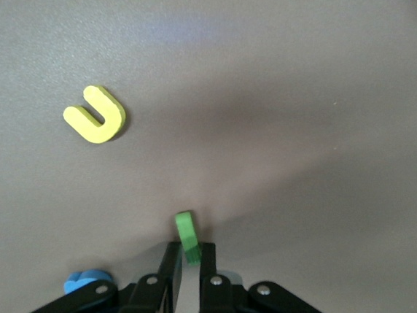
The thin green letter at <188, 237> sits 1.9 cm from the gripper's fingertips.
